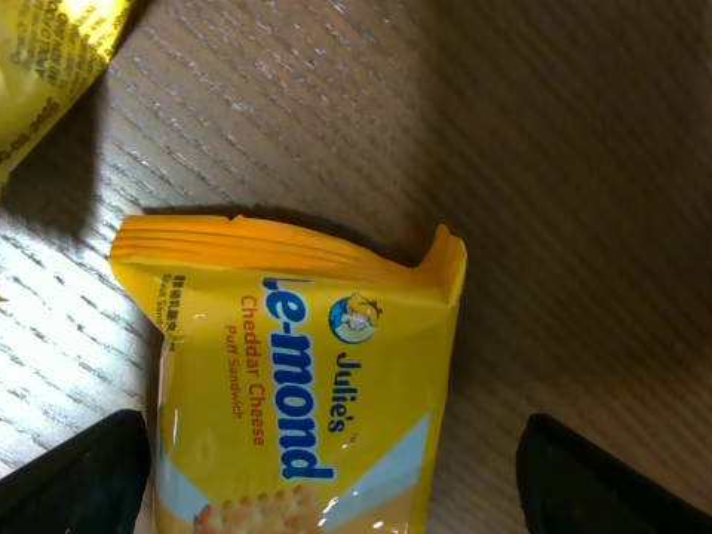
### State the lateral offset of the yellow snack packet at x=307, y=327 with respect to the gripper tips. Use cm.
Left by 0.3 cm

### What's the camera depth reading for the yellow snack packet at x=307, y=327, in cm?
About 7.5 cm

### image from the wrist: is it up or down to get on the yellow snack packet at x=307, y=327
Up

